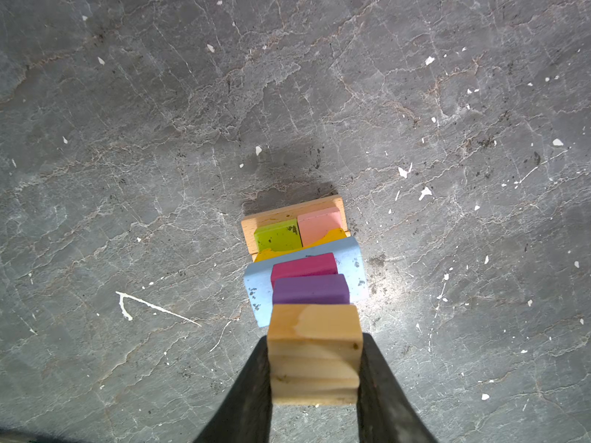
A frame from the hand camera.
Comparing the purple block at pixel x=310, y=289 and point x=376, y=301, the smaller distance from the camera belongs to the purple block at pixel x=310, y=289.
Comparing the small tan cube at pixel x=313, y=368 and point x=481, y=349, the smaller distance from the camera belongs to the small tan cube at pixel x=313, y=368.
Relative to the camera, point x=91, y=57 sits at a depth of 17.2cm.
Measured from the camera, point x=485, y=157 is 18.1cm away.
The z-distance from the camera to point x=254, y=28 is 16.5cm.
